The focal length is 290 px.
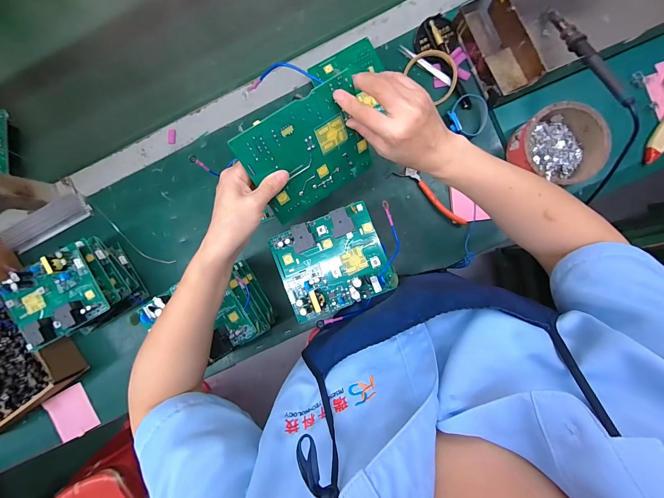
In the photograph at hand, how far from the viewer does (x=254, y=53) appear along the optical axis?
519mm

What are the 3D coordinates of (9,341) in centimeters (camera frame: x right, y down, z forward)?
(-56.5, 16.2, 51.2)

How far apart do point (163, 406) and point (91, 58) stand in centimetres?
60.3

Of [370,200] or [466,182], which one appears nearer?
[466,182]

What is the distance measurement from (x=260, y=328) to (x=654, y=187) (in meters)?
1.836

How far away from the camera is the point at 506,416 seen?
16.5 cm

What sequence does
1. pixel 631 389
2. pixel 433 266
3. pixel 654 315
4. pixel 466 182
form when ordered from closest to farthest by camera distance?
1. pixel 631 389
2. pixel 654 315
3. pixel 466 182
4. pixel 433 266

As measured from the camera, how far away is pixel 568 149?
1.571 feet

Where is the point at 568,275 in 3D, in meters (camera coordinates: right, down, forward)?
(0.224, 0.025, 0.276)

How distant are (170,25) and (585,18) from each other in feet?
2.277

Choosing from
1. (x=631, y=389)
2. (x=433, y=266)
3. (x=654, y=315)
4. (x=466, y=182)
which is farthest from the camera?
(x=433, y=266)

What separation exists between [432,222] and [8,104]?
794 mm

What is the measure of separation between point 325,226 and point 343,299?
0.093 meters

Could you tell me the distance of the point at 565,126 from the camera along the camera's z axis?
46.7 cm

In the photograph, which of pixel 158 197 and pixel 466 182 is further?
pixel 158 197

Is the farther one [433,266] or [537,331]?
[433,266]

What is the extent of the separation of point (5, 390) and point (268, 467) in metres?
0.613

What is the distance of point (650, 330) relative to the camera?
0.195 meters

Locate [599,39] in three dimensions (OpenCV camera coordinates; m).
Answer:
(0.428, -0.335, 0.467)

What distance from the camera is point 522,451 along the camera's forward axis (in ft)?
0.529

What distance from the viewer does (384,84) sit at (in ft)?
0.868

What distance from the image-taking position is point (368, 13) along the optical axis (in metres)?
0.504

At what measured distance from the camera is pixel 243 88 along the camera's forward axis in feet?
1.688
